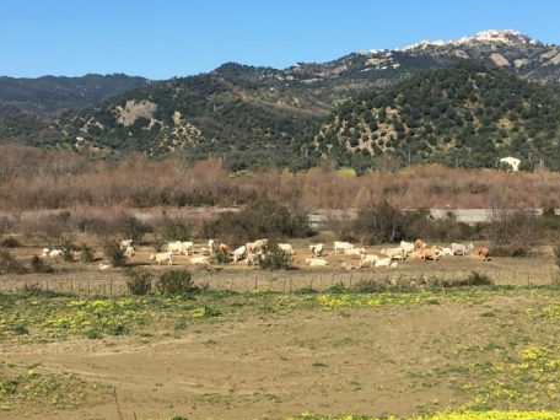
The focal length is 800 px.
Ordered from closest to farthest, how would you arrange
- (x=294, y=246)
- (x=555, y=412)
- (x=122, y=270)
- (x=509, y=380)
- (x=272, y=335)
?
(x=555, y=412)
(x=509, y=380)
(x=272, y=335)
(x=122, y=270)
(x=294, y=246)

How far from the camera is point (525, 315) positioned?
27.8 metres

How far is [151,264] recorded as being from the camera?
171 ft

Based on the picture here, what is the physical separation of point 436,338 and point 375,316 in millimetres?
4214

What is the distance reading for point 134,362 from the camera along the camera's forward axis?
862 inches

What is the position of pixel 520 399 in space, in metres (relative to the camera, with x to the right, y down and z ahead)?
(5.32, 4.22, 17.52)

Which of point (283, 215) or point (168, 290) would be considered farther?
point (283, 215)

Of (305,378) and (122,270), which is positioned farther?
(122,270)

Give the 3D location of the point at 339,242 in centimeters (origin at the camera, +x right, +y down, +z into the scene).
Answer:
(445, 247, 5927)

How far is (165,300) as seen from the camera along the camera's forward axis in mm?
32695

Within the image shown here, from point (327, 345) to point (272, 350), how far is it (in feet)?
5.77

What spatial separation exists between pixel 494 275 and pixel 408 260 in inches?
344

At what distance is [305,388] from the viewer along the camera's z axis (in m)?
19.1

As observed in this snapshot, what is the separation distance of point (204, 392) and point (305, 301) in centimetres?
1356

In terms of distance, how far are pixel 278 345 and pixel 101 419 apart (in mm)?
8161

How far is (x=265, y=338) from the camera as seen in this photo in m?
24.9

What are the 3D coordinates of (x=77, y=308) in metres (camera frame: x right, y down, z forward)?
(-7.68, 3.79, 30.43)

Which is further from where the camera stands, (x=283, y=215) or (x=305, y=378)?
(x=283, y=215)

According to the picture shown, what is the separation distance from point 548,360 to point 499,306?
885 centimetres

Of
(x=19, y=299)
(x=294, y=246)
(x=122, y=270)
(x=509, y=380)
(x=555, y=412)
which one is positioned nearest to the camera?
(x=555, y=412)

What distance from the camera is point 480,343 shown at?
927 inches

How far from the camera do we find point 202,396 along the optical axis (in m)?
18.5

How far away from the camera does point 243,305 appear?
31595 millimetres
